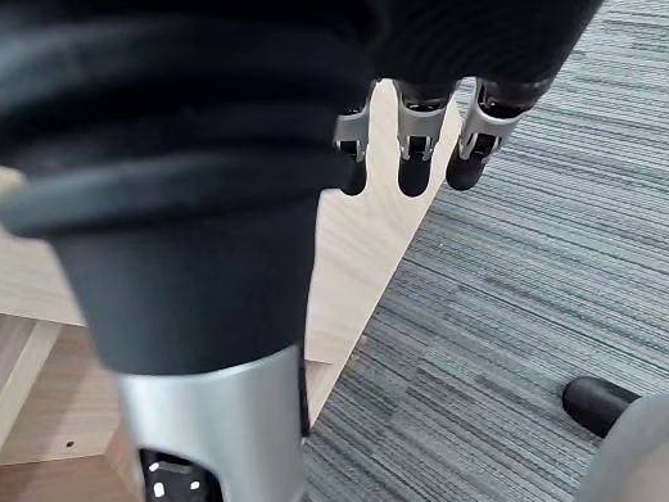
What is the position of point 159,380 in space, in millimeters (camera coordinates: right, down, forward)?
(-23, 17, 50)

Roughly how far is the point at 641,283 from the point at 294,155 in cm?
61.9

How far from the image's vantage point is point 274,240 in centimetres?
5.1

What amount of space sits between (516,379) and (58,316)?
541 mm

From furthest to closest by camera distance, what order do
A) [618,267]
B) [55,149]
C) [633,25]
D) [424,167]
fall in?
[633,25] > [618,267] > [424,167] > [55,149]

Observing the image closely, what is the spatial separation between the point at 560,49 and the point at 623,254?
571 millimetres

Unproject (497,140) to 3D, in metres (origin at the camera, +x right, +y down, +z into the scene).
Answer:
(0.068, -0.045, 0.161)

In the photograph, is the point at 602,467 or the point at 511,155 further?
the point at 511,155

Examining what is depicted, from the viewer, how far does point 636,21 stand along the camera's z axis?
24.70 inches

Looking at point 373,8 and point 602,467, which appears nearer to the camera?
point 373,8

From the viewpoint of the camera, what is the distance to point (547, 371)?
51.6 cm

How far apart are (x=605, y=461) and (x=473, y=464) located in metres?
0.36

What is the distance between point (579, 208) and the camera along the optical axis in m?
0.57

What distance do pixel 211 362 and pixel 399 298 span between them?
2.061ft

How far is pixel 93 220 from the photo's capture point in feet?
0.14

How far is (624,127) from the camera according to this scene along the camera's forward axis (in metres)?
0.58

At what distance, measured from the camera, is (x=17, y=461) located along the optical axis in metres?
0.61

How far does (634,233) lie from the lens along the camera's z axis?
52.5 cm

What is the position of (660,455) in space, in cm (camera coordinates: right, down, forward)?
(16.9, 10.5, 18.1)

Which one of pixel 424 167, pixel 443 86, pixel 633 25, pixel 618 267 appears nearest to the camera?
pixel 443 86

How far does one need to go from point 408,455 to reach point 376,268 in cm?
29.4

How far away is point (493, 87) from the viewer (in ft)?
0.41

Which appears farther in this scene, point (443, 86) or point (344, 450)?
point (344, 450)
